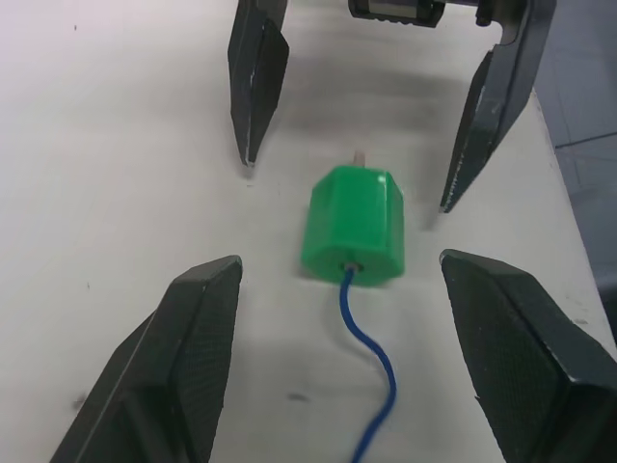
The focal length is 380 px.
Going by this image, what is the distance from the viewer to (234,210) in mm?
141

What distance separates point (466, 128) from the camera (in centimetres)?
12.0

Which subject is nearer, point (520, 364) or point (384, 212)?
point (520, 364)

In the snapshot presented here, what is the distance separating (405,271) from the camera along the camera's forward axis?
0.13 m

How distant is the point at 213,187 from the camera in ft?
0.48

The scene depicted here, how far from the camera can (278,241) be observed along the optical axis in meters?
0.14

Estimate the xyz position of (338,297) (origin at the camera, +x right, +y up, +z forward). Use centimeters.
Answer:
(1.0, -2.2, 12.5)

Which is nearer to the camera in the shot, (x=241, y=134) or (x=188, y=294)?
(x=188, y=294)

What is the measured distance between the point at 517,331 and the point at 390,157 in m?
0.10

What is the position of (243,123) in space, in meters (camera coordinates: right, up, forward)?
(-0.023, 0.038, 0.135)

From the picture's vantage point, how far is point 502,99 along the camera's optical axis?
11.6cm

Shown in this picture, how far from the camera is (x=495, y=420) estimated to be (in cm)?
7.1

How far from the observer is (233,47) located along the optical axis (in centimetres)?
13.7

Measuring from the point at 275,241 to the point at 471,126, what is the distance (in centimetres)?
7.5

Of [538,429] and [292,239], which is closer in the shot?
[538,429]

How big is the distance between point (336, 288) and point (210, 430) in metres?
0.07
